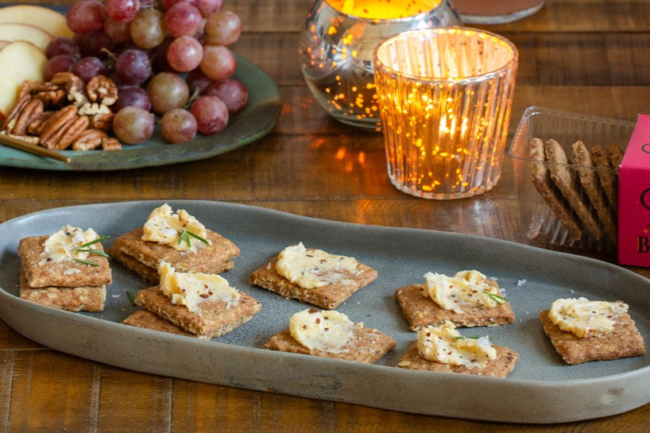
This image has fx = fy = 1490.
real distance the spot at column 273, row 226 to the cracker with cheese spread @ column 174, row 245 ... 5 centimeters
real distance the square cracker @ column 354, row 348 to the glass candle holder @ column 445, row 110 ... 15 centimeters
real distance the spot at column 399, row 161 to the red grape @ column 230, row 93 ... 10 centimeters
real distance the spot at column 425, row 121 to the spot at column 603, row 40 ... 22 centimeters
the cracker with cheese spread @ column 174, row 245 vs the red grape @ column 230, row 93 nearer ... The cracker with cheese spread
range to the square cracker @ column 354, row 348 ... 59 centimeters
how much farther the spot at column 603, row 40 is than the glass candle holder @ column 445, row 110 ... 18 centimeters
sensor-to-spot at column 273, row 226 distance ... 67 centimeters
